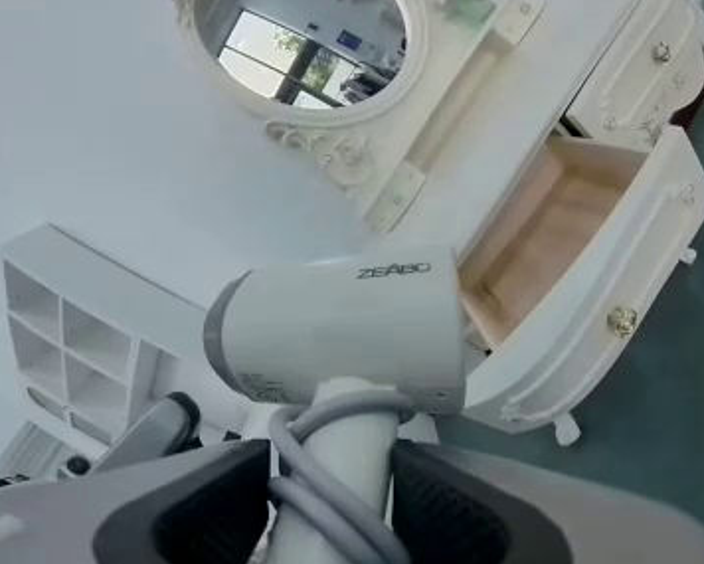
Q: The hair dryer at <341, 333> is less than 1.9 in from camera, true?
A: No
B: Yes
A: A
Q: Would you say the drawer at <552, 228> is behind pixel <402, 503>, depth-wise, from the camera's view?
A: Yes
B: No
A: A
Q: whats closer to the camera pixel <258, 188> or pixel <180, 367>
A: pixel <258, 188>
B: pixel <180, 367>
A: A
